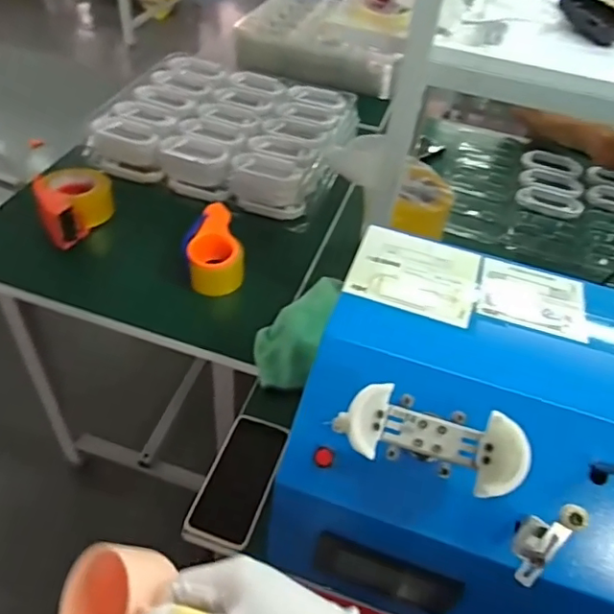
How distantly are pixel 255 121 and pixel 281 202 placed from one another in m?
0.235

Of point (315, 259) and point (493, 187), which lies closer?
point (315, 259)

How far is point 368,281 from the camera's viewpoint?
1.861 ft

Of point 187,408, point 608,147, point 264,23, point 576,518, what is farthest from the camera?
point 264,23

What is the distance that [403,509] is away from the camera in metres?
0.474

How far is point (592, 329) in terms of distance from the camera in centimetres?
54.7

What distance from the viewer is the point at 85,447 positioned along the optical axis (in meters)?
1.365

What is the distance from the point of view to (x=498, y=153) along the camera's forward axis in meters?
1.335

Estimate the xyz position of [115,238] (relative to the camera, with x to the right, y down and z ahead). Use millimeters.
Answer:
(-372, -133, 1077)

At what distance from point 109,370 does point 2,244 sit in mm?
879

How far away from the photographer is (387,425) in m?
0.442

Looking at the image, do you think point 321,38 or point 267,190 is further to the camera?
point 321,38

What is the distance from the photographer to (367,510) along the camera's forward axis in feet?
1.560

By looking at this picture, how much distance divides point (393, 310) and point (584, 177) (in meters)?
0.956

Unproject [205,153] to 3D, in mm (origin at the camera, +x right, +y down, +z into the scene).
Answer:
(-197, -298, 1078)

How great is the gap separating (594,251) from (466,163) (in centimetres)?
36.7

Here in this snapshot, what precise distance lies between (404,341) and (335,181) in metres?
0.706

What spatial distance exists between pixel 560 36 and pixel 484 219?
0.489 metres

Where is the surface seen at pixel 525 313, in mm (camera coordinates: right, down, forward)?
(218, 6, 553)

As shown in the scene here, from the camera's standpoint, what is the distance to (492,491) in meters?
0.394

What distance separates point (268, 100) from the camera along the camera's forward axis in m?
1.242

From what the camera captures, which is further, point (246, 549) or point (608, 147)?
point (608, 147)

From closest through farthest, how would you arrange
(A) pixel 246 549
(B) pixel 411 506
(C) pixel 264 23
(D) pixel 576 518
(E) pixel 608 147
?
(D) pixel 576 518, (B) pixel 411 506, (A) pixel 246 549, (E) pixel 608 147, (C) pixel 264 23
